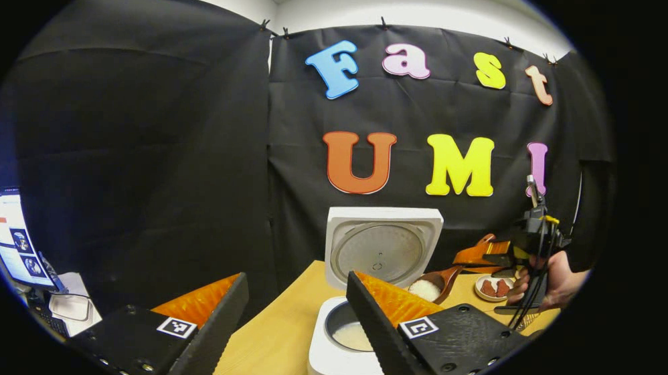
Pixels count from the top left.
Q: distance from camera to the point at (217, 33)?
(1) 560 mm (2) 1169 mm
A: 1
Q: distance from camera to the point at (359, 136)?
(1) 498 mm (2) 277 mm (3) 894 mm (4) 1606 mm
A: 3
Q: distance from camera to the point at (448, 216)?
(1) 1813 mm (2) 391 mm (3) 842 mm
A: 3
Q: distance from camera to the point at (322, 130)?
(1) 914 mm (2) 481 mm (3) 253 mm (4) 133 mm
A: 1
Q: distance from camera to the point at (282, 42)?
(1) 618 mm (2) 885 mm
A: 2
